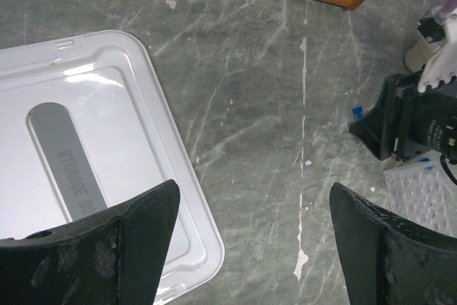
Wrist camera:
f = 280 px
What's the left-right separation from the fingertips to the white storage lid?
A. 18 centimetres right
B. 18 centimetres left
B. 18 centimetres left

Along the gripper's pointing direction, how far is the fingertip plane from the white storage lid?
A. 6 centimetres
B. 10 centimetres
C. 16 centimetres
C. 16 centimetres

